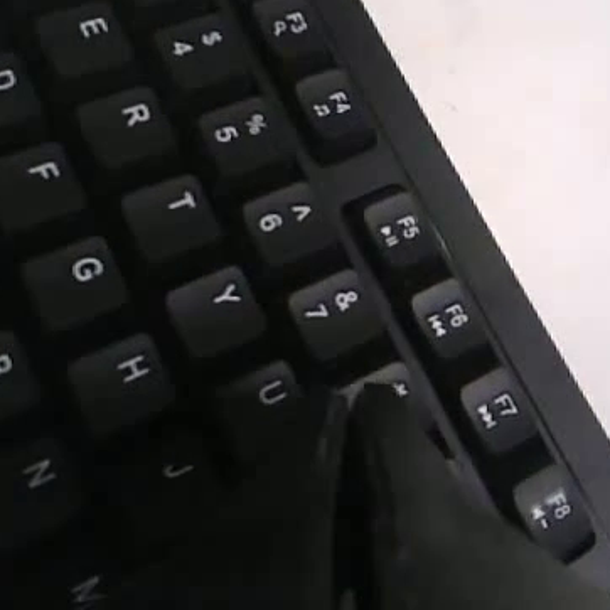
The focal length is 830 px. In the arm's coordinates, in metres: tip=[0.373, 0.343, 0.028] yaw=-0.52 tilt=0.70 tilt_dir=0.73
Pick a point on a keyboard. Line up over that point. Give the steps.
Keyboard: at (132, 196)
Where the gripper would land: (310, 491)
Offset right in the picture: about -0.033 m
Offset up in the picture: about 0.049 m
Picture right, in the arm's axes = (cos(yaw), sin(yaw)) = (cos(-0.52), sin(-0.52)) = (0.868, -0.497)
Picture up, in the arm's axes = (-sin(yaw), cos(yaw)) = (0.497, 0.868)
Move = offset right * picture right + offset up * picture up = -0.033 * (0.868, -0.497) + 0.049 * (0.497, 0.868) = (-0.004, 0.059) m
Goal = tip + move = (0.373, 0.343) + (-0.004, 0.059) = (0.369, 0.402) m
Length of the move = sqrt((-0.004)^2 + 0.059^2) = 0.059 m
Lined up already (within 0.02 m)? 0.059 >= 0.02, so no
